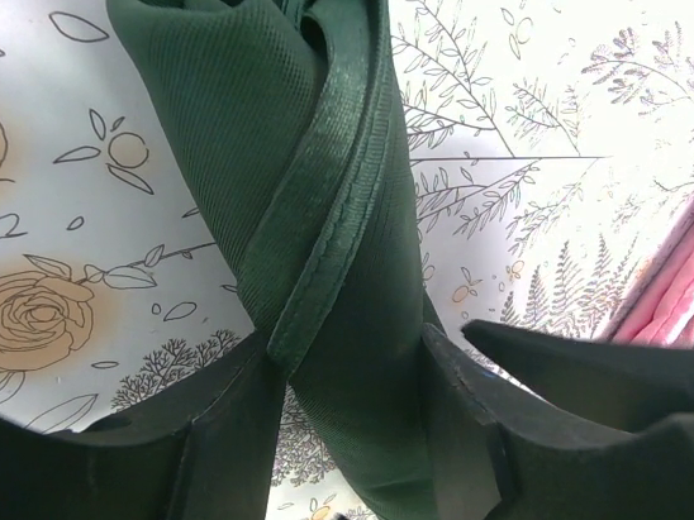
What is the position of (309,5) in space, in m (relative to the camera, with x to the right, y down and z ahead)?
(-0.007, -0.049, 0.097)

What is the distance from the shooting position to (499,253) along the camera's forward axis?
201 mm

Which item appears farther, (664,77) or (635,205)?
(635,205)

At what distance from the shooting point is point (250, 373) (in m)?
0.102

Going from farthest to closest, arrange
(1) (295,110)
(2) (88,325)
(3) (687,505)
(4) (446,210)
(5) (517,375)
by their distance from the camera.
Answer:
(5) (517,375), (4) (446,210), (2) (88,325), (1) (295,110), (3) (687,505)

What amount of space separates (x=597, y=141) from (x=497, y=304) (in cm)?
7.9

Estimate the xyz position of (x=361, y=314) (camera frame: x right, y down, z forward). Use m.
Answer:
(0.004, 0.013, 0.119)

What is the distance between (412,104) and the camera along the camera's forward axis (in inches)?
5.44

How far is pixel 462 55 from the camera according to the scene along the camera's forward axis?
140 millimetres

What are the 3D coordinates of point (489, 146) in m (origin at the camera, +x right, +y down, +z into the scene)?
(0.047, -0.038, 0.165)

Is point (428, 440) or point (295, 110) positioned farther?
point (428, 440)

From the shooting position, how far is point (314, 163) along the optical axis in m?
0.098

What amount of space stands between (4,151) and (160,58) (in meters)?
0.033

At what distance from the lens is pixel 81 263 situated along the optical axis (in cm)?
10.8

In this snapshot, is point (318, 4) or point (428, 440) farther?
point (428, 440)

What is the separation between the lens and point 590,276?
10.38 inches

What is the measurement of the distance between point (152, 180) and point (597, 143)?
0.575ft

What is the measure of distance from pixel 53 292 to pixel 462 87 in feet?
0.392

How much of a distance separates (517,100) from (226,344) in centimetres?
12.0

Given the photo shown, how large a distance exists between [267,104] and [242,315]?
0.222 feet

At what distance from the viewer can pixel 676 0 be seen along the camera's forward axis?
18.6 centimetres

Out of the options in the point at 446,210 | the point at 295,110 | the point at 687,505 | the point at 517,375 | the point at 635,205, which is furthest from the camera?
the point at 635,205

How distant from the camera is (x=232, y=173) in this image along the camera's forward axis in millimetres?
99
